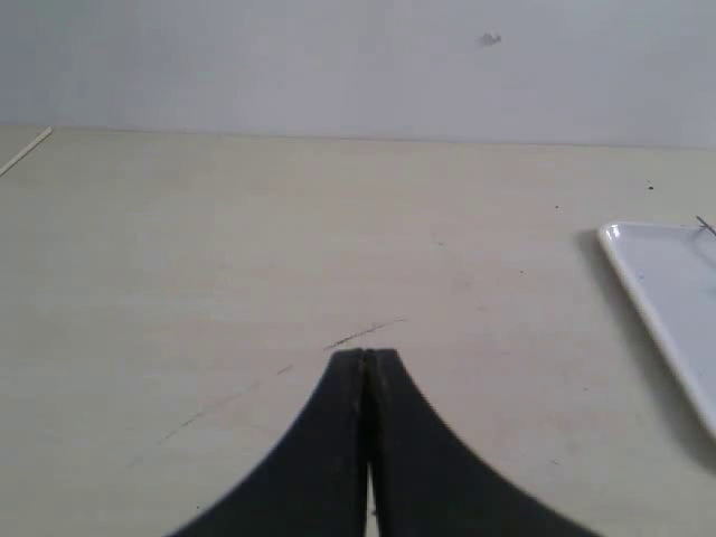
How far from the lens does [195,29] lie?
59.3 centimetres

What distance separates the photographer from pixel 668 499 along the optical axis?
29.1 centimetres

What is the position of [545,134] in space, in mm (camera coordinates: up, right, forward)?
(132, 230, 673)

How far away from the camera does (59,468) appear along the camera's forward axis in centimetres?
29.7

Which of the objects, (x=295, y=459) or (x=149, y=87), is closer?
(x=295, y=459)

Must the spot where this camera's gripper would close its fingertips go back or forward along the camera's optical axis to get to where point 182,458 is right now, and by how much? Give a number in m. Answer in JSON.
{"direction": "forward", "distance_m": 0.184}

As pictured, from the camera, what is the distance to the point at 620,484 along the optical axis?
11.71 inches

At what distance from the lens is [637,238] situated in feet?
1.640

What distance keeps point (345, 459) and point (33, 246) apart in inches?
18.71

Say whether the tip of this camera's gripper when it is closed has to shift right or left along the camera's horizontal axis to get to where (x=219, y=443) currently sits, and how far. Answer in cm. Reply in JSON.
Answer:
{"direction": "left", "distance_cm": 7.8}

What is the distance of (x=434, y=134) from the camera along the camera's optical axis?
2.208 feet

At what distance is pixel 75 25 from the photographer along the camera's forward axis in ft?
1.942

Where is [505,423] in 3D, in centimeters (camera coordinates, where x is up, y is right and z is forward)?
(-10.7, 8.8, 32.9)

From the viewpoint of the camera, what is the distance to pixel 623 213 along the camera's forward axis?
0.540 m

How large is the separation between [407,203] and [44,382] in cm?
34.2

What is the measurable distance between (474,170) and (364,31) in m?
0.193

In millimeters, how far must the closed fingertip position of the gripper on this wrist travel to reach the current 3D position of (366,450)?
19

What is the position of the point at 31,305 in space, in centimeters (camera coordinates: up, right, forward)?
(-4.5, -23.6, 40.5)

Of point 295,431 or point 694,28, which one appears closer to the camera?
point 295,431

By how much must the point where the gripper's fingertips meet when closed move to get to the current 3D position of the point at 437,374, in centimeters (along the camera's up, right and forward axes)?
(-5.3, 5.2, 23.9)

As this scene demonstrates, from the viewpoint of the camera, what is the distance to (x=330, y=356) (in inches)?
14.57

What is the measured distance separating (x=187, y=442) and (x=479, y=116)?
0.498 m

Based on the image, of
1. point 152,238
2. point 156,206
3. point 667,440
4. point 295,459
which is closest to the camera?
point 295,459

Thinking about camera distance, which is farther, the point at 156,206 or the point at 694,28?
the point at 694,28

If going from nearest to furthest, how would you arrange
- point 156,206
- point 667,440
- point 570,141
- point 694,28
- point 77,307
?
point 667,440 < point 77,307 < point 156,206 < point 694,28 < point 570,141

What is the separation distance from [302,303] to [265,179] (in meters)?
0.209

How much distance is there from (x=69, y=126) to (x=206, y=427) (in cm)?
49.9
